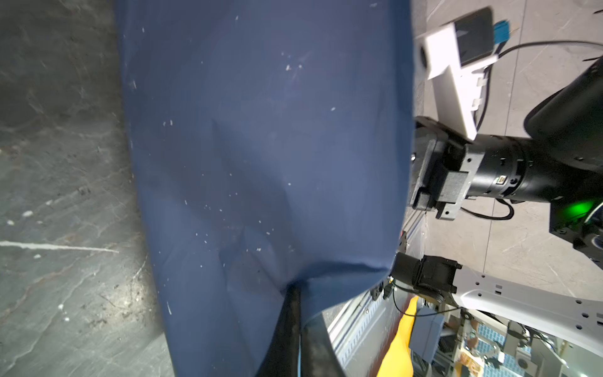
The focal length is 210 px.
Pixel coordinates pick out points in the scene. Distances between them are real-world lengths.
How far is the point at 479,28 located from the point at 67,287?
0.327 meters

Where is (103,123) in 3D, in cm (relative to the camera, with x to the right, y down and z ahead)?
(-12.9, -3.5, 13.8)

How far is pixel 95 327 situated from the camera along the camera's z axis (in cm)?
14.8

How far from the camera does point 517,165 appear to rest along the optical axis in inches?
7.12

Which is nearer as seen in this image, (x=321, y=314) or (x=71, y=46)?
(x=321, y=314)

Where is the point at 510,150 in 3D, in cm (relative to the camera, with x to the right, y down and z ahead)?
(17.6, -2.4, 17.7)

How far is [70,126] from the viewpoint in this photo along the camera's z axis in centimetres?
12.8

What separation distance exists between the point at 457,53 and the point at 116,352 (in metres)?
0.331

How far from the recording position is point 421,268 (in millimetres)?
473

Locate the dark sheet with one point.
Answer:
[260, 146]

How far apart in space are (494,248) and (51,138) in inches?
37.42

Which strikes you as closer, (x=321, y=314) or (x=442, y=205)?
(x=321, y=314)

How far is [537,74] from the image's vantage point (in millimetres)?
498

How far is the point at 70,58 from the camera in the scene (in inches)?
4.92

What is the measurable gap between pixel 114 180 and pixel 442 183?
0.800ft

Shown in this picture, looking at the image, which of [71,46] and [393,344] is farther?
[393,344]

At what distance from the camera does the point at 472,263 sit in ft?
2.338

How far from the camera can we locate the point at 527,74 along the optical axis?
509 millimetres
